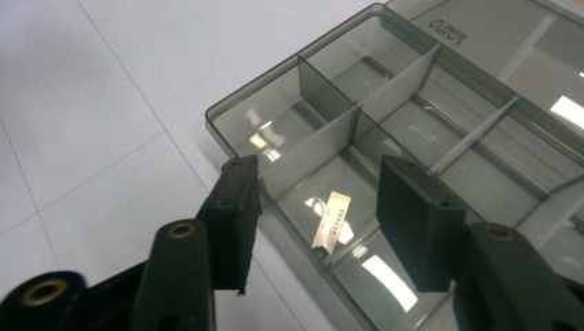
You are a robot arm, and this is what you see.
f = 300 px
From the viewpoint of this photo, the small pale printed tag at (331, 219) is 168 mm away.
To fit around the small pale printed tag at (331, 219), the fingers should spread 12 mm.
